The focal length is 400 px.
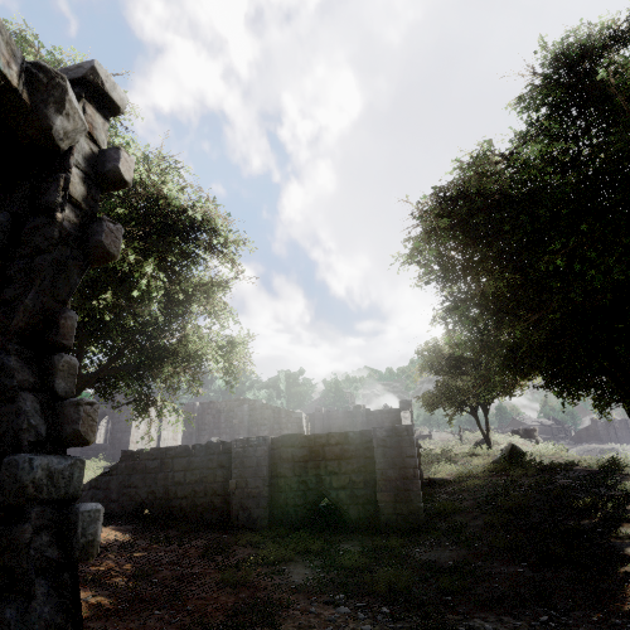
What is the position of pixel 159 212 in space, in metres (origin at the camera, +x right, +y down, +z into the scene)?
(-3.61, -2.34, 9.68)

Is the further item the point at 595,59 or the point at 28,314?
the point at 595,59

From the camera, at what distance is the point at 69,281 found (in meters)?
3.70

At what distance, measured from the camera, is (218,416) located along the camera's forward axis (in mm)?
36321

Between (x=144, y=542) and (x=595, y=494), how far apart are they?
43.6 feet

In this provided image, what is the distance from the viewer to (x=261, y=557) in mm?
9494

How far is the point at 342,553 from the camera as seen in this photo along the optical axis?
9.45m

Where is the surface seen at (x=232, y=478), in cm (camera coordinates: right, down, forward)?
(-283, 563, 1354)

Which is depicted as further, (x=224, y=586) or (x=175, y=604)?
(x=224, y=586)

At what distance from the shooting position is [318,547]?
396 inches

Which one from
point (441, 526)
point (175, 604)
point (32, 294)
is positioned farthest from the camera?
point (441, 526)

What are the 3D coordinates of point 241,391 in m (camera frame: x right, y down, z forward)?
(-14.29, 15.02, 77.77)

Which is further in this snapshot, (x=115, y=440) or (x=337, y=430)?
(x=337, y=430)

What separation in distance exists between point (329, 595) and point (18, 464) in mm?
6690

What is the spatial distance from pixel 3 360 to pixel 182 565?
26.5 ft

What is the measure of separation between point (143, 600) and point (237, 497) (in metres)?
6.39

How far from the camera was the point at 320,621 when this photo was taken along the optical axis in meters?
6.26

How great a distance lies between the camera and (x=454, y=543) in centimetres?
998

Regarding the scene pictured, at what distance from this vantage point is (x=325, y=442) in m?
13.5

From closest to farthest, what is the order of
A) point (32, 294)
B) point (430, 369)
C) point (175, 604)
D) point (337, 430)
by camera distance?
point (32, 294) < point (175, 604) < point (430, 369) < point (337, 430)

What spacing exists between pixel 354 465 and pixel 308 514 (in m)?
2.24

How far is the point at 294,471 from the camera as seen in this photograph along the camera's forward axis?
13.4m

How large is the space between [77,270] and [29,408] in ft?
4.25
